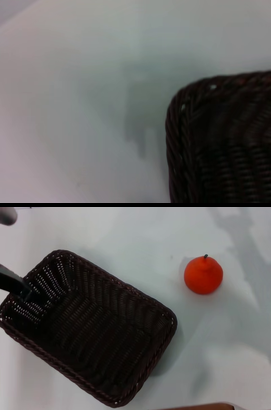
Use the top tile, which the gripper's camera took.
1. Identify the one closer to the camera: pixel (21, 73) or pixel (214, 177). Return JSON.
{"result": "pixel (214, 177)"}
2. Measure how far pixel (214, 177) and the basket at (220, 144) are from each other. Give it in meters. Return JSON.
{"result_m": 0.035}
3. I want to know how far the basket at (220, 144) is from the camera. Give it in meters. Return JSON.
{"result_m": 0.276}
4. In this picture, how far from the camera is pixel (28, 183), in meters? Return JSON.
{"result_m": 0.271}
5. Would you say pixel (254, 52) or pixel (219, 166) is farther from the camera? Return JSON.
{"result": "pixel (254, 52)"}
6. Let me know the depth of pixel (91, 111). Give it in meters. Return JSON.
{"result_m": 0.292}
